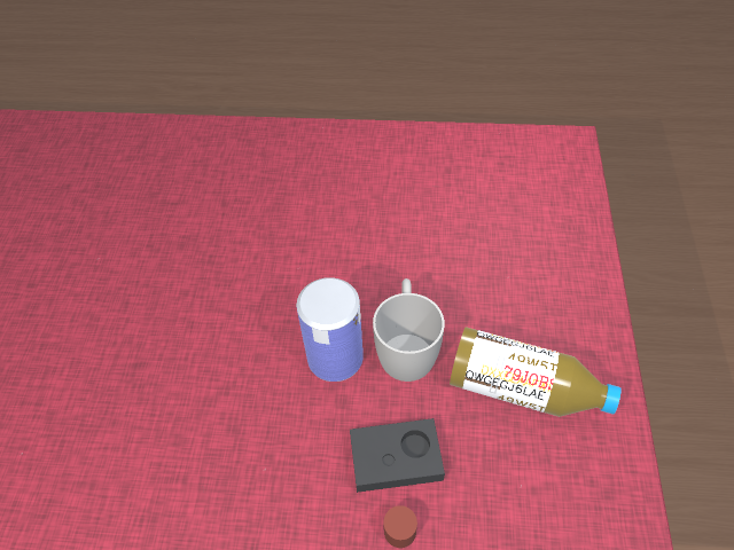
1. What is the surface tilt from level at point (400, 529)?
0 deg
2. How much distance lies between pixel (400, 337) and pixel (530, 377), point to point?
0.170 metres
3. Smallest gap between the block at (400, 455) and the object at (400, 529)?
0.028 metres
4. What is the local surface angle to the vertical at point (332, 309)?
90 deg
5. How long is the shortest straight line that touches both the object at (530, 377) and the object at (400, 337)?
0.020 metres
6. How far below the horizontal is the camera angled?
54 deg
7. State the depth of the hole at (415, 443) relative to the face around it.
0.013 metres
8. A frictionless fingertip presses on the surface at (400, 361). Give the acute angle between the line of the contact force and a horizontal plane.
2 deg
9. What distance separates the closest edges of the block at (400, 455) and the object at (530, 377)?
0.043 metres
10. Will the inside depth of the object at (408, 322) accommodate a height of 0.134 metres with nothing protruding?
no
